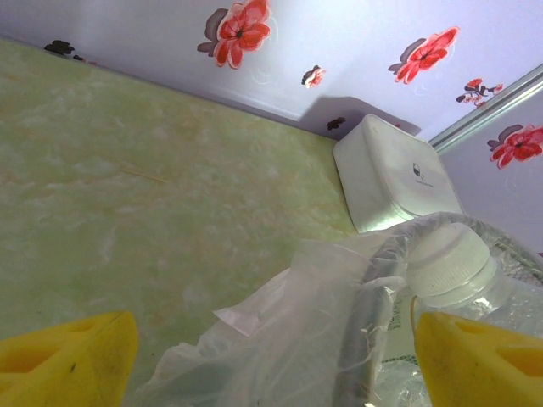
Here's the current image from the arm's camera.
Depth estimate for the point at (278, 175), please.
54 cm.

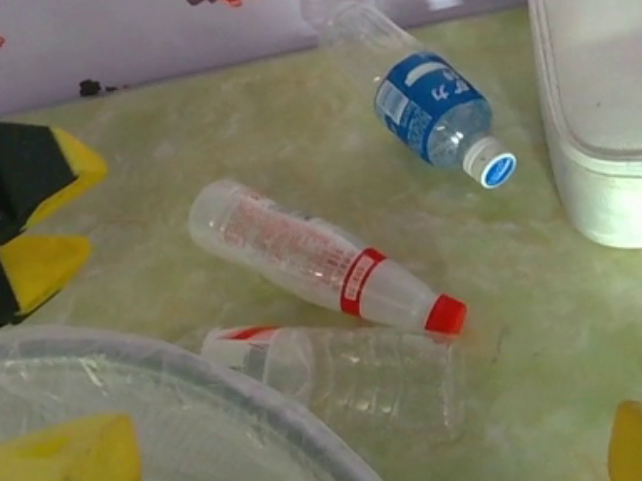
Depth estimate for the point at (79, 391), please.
17 cm.

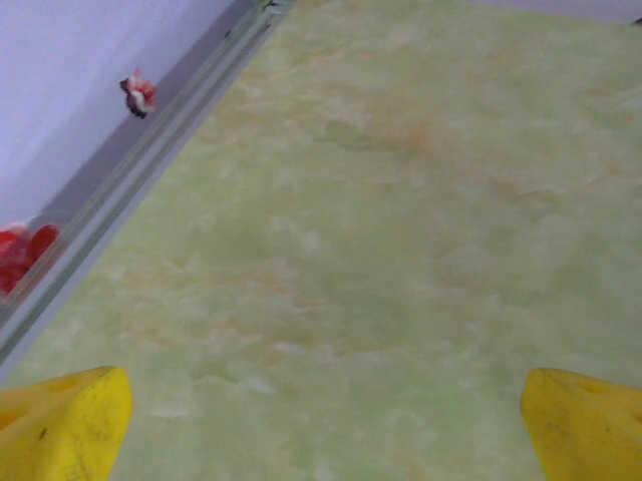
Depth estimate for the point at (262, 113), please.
33 cm.

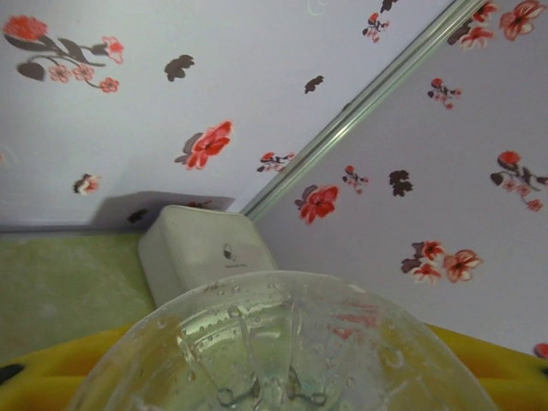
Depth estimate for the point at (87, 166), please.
48 cm.

